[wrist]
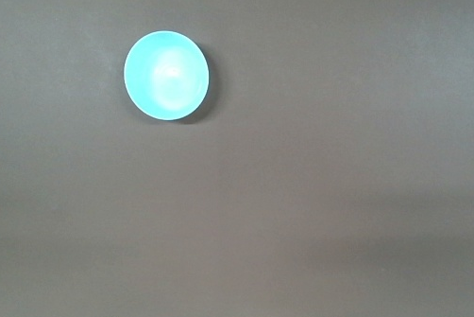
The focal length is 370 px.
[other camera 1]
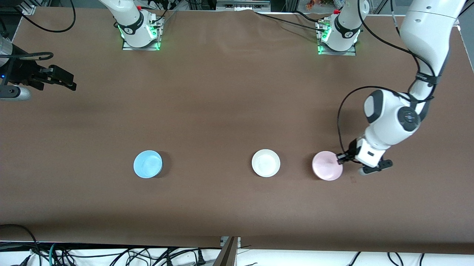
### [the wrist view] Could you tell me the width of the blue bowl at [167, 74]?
about 4.8 in

